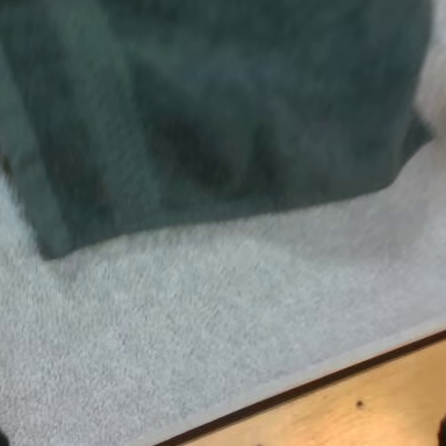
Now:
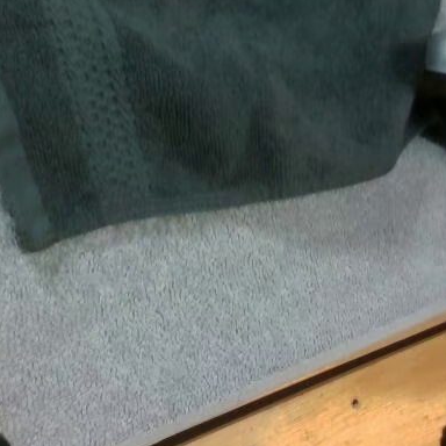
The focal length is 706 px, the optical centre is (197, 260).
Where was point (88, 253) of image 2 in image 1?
[105, 261]
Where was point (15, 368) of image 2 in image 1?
[36, 367]
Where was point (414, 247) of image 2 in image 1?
[415, 258]
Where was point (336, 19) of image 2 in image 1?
[334, 45]
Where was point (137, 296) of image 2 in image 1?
[150, 302]
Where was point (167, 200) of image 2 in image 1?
[176, 213]
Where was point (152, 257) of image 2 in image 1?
[164, 266]
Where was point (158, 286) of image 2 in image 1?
[169, 293]
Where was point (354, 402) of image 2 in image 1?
[359, 404]
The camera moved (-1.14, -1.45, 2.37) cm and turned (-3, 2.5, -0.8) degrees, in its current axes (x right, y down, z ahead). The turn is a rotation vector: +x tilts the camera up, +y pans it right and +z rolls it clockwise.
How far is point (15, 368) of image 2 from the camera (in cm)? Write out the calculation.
Same point in image 1: (36, 367)
Lens distortion: small
With the camera's turn undone = (36, 367) rotated by (3, -2.5, 0.8) degrees = (3, 328)
Parallax in y = 328 − 368 = -40 px
Pixels from centre = 328 − 260 = 68 px
Depth = (focal length × move down − pixels from centre × move ahead) / parallax = (706 × (-1.45) − 68 × 2.37) / (-40) = (-1023.7 − 161.16) / (-40) = -1184.86 / (-40) = 29.6 cm
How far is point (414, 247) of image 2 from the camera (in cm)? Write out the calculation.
Same point in image 1: (415, 258)
Lens distortion: small
With the camera's turn undone = (415, 258) rotated by (3, -2.5, 0.8) degrees = (382, 224)
Parallax in x = 382 − 414 = -32 px
Pixels from centre = 382 − 197 = 185 px
Depth = (focal length × move right − pixels from centre × move ahead) / parallax = (706 × (-1.14) − 185 × 2.37) / (-32) = (-804.84 − 438.45) / (-32) = -1243.29 / (-32) = 38.9 cm
